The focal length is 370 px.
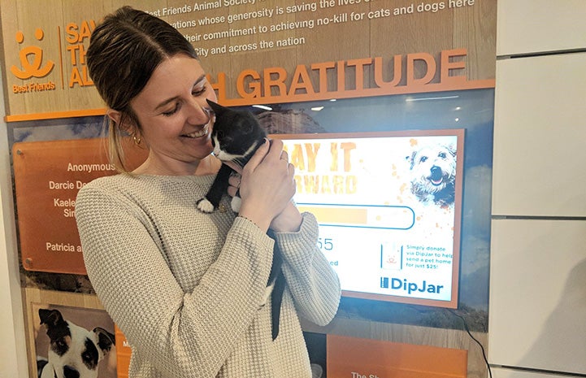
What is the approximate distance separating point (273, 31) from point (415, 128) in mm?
579

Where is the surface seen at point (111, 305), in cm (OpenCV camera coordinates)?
(-28, 18, 56)

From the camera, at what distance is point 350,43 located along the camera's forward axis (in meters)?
1.17

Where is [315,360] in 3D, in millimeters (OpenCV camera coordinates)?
(81, 612, 1306)

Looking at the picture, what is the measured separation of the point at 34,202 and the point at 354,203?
140cm

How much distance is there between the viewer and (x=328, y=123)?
120cm

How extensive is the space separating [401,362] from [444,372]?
129mm

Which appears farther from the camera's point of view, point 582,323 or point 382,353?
point 382,353

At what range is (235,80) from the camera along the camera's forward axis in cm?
131

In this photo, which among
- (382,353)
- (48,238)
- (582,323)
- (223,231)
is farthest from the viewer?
(48,238)

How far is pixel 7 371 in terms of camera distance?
1.76 metres

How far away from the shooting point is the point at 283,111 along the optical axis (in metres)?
1.25

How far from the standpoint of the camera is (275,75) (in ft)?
4.14

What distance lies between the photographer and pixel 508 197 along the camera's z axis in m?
1.06

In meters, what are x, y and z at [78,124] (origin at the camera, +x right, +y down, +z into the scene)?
(-0.89, -0.27, 1.51)

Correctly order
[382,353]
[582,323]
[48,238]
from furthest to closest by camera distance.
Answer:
[48,238], [382,353], [582,323]

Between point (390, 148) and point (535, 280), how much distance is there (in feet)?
1.85

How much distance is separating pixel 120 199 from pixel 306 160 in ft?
2.31

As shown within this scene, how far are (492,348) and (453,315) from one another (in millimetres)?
147

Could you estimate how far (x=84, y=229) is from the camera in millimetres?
588

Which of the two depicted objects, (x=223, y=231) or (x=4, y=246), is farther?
(x=4, y=246)

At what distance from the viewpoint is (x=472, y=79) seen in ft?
3.47

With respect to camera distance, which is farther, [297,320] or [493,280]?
[493,280]
